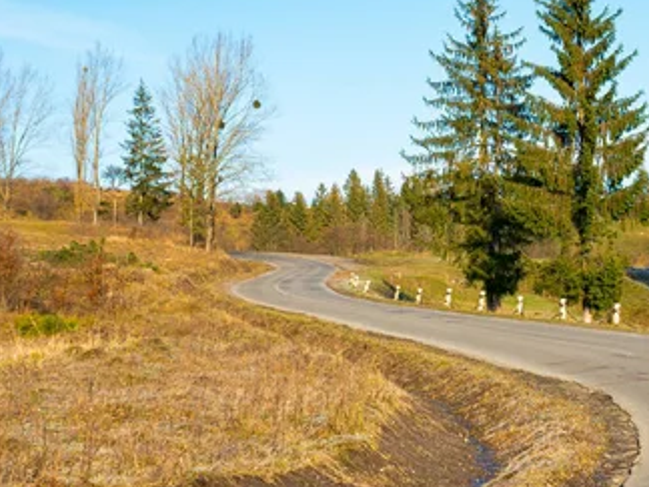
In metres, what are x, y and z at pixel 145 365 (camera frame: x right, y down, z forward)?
(-3.41, 2.34, 17.21)

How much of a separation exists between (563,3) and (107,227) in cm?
4174

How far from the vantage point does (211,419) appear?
38.9ft

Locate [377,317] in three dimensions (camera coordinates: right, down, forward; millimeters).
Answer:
(1818, 2515, 29935)

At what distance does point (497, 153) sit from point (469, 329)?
40.0ft

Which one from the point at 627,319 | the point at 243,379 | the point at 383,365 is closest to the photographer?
the point at 243,379

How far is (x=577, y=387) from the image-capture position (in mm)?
15135

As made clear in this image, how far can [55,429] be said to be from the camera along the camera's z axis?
10805 millimetres

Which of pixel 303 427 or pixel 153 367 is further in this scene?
pixel 153 367

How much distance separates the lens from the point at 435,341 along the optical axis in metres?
22.7

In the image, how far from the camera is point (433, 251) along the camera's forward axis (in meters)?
38.2

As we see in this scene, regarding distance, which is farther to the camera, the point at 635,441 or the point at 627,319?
the point at 627,319

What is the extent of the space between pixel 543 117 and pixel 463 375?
1632cm

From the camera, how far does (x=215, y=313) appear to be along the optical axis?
31.4 m

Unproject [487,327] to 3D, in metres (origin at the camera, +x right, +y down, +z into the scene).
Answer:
(4.88, 2.51, 26.12)

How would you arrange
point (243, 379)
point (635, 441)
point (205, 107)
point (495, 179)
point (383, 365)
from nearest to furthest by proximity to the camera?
point (635, 441), point (243, 379), point (383, 365), point (495, 179), point (205, 107)

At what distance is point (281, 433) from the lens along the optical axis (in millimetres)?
10940

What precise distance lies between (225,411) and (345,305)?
23.4 meters

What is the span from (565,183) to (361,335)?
1081 cm

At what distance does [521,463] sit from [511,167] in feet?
83.5

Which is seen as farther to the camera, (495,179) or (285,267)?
(285,267)

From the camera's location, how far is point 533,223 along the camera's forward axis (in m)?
30.5

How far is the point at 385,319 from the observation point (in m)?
29.2
